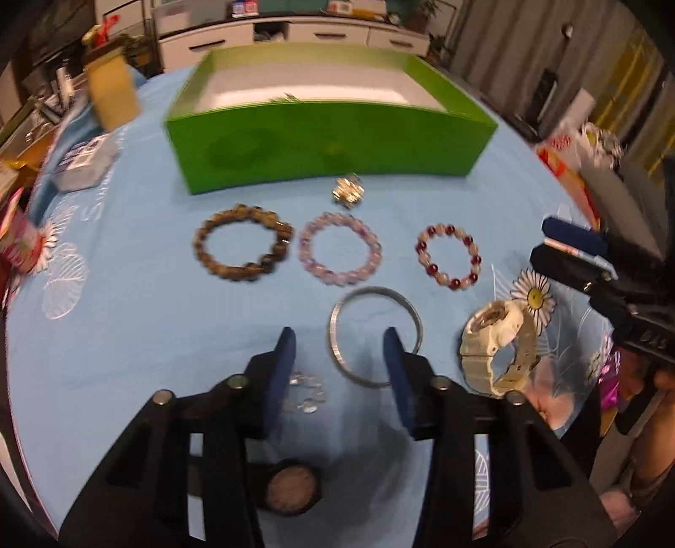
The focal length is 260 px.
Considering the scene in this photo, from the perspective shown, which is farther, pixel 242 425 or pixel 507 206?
pixel 507 206

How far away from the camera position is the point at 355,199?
7.52 inches

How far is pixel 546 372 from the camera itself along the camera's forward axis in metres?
0.149

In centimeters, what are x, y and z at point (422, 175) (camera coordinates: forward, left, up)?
(22.9, -8.1, 8.8)

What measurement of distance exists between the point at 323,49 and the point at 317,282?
302 millimetres

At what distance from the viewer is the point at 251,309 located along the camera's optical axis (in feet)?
0.482

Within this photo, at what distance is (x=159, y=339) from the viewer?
0.127 metres

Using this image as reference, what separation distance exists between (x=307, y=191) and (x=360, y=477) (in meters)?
0.201

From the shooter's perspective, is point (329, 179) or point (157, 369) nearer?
point (157, 369)

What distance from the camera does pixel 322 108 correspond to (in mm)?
147

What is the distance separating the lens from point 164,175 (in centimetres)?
18.9

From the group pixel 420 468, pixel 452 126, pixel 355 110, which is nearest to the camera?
pixel 420 468

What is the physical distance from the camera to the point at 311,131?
0.162 metres

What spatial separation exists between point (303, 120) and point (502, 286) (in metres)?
0.197

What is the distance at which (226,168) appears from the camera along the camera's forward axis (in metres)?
0.170

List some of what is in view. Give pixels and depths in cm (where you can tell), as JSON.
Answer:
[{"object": "white watch", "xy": [493, 337], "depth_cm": 12.3}, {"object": "clear bead bracelet", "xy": [305, 394]}, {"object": "brown bead bracelet", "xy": [199, 247]}, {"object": "silver brooch", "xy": [347, 192], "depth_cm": 18.8}, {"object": "black watch", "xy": [291, 491]}, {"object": "green box", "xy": [329, 143], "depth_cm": 17.5}]

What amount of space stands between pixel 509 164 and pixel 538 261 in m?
0.256

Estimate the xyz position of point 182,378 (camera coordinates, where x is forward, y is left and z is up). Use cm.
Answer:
(12.0, 9.0, -6.4)
